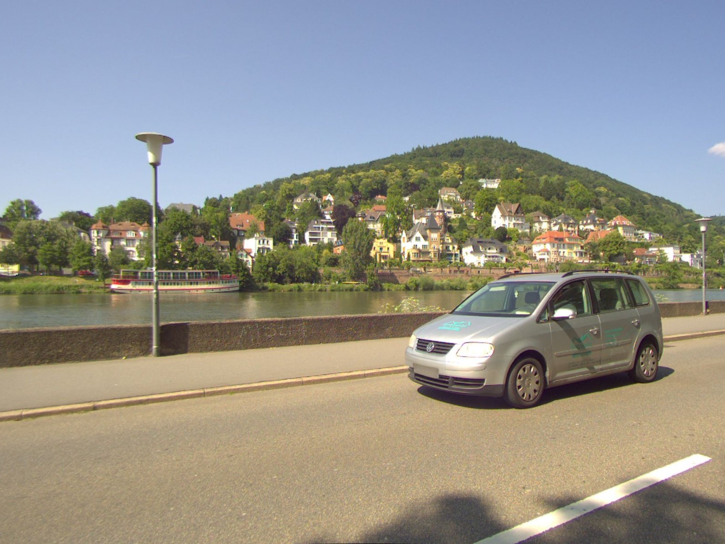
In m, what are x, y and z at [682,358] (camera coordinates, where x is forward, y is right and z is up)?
(8.52, 6.17, -1.60)

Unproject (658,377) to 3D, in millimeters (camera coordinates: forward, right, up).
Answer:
(6748, 4514, -1546)

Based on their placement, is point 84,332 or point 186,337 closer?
point 84,332

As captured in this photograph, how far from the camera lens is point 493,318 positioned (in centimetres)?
637

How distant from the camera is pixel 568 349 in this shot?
5.95 meters

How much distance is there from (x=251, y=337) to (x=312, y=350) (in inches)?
56.1

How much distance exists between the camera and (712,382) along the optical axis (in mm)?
6397

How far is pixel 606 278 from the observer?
650 cm

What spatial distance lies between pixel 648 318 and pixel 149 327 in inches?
333

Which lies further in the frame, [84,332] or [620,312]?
[84,332]

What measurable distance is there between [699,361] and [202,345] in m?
9.42

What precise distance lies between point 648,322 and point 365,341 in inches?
216

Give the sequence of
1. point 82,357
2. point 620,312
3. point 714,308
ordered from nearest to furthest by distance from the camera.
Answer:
point 620,312 → point 82,357 → point 714,308

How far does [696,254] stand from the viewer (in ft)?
62.4

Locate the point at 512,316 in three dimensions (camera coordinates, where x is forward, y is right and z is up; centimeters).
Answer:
(611, 206, -59)

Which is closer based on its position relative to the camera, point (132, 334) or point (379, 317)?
point (132, 334)

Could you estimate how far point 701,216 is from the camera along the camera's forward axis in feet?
61.9

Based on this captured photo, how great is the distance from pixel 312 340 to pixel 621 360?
610 cm

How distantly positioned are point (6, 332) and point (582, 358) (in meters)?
8.85

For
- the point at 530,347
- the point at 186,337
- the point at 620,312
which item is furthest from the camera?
the point at 186,337

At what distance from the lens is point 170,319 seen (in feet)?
29.0

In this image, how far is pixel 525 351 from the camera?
5500 millimetres

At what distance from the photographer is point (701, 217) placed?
1913 cm
